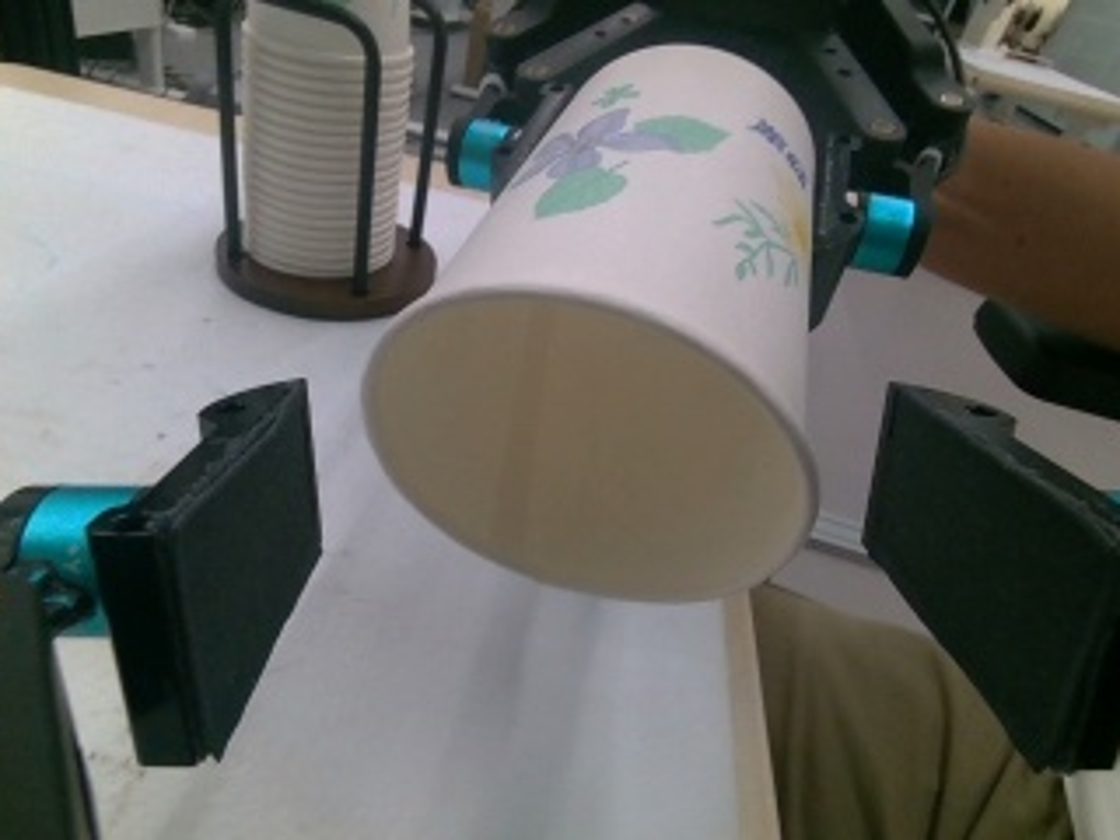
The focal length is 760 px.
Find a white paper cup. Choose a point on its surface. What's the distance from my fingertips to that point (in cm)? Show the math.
Where the fingertips would meet: pixel (589, 470), depth ≈ 11.4 cm
White paper cup: pixel (600, 334), depth ≈ 9.6 cm
Ahead = object depth - fingertip depth = 9.6 - 11.4 = -1.8 cm
Right of the fingertips ≈ 0.0 cm
Down from the fingertips ≈ -1.8 cm
Straight-line distance = √(ahead² + right² + down²) = √((-1.8)² + 0.0² + (-1.8)²) = 2.5 cm
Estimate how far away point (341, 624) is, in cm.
21.4
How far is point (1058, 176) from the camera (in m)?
0.29
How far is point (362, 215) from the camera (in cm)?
33.4
